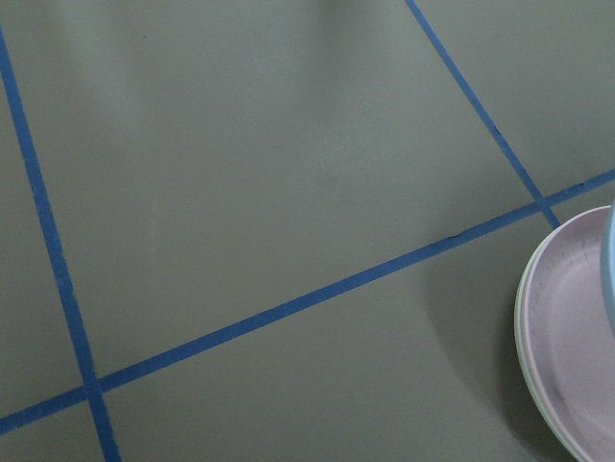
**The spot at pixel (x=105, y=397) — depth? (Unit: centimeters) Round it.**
30 cm.

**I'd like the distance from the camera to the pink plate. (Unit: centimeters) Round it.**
36 cm.

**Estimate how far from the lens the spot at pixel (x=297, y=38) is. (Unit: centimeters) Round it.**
44 cm.

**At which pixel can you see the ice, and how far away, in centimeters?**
I'd need a view that shows the ice, and this one doesn't.

